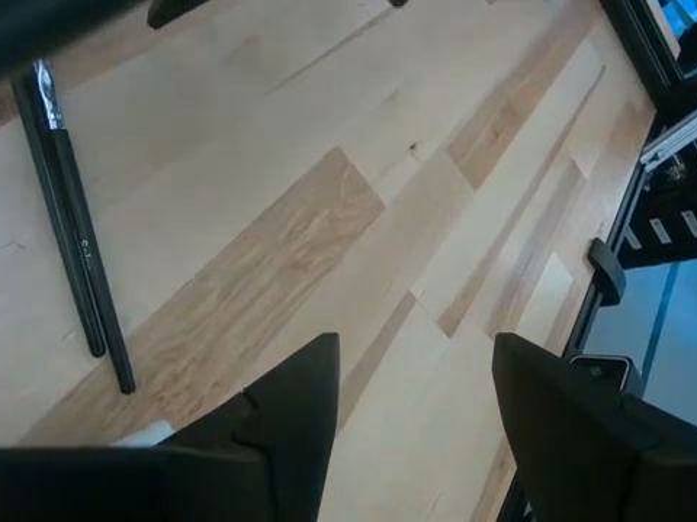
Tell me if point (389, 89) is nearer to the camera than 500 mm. Yes
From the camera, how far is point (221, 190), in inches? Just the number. 8.9
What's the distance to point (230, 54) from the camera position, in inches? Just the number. 9.6
